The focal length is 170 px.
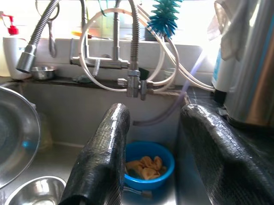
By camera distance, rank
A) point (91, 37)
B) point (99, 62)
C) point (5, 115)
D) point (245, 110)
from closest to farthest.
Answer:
point (245, 110) < point (5, 115) < point (99, 62) < point (91, 37)

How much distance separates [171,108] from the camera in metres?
0.486

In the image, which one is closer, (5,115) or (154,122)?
(5,115)

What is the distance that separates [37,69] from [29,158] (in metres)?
0.336

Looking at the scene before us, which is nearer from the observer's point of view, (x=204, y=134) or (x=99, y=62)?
(x=204, y=134)

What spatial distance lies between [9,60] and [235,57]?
0.616 meters

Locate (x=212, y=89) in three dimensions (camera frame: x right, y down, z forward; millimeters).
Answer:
(194, -26, 426)

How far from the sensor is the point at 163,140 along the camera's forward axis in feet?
1.738

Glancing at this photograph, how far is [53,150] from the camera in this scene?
1.885 feet

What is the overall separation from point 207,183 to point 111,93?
44.9 cm

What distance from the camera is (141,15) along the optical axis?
367 millimetres

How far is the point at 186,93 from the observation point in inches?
17.86

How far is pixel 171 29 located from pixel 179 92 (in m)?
0.198

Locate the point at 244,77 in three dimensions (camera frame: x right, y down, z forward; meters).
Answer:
(0.177, -0.035, 0.273)

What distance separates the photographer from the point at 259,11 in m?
0.246

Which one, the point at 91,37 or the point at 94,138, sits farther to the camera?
the point at 91,37

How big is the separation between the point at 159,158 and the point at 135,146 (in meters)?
0.081

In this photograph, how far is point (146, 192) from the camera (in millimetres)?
425

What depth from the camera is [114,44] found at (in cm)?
47.6

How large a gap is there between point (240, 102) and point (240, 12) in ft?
0.556

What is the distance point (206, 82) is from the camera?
1.582 ft

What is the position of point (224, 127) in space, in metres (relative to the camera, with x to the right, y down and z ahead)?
(0.036, 0.011, 0.068)

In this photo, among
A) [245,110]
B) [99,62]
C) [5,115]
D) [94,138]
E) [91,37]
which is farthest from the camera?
[91,37]
